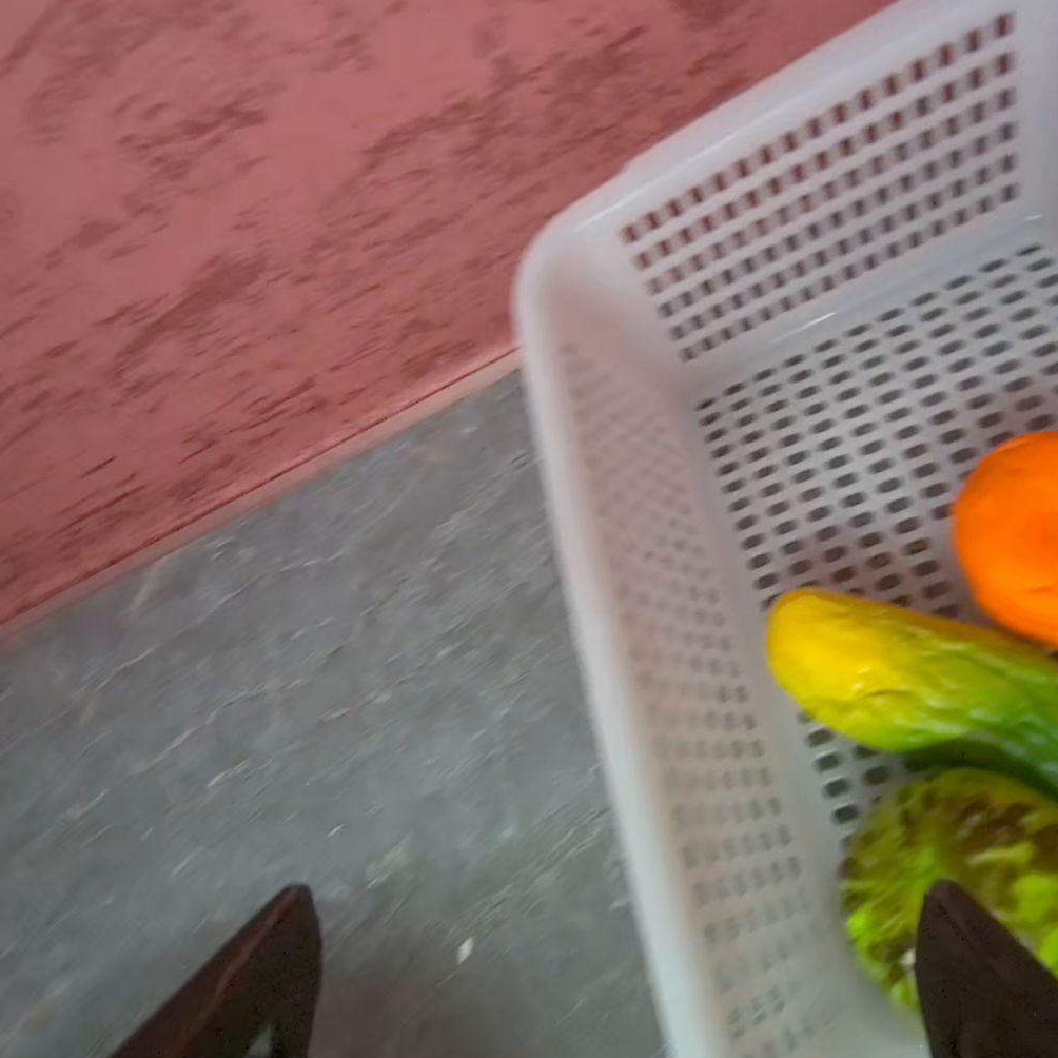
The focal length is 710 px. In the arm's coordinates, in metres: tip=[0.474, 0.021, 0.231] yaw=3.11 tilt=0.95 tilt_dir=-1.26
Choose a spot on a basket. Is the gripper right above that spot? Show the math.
Basket: pixel (811, 184)
Spot straight below the gripper: (843, 890)
Offset right in the image ≈ 0.028 m (measured parallel to the ground, though from here the point appears left of the landing spot)
Offset up in the image ≈ 0.257 m
Image right, in the arm's axes = (cos(yaw), sin(yaw)) = (cos(3.11), sin(3.11)) = (-1.000, 0.032)
Image up, in the arm's axes = (-sin(yaw), cos(yaw)) = (-0.032, -1.000)
Move = offset right × image right + offset up × image up = 0.028 × (-1.000, 0.032) + 0.257 × (-0.032, -1.000) = (-0.036, -0.256) m
Target = tip + move = (0.474, 0.021) + (-0.036, -0.256) = (0.438, -0.235) m
Length of the move = √((-0.036)² + (-0.256)²) = 0.259 m
Lined up (within 0.02 m)? 0.259 ≥ 0.02, so no
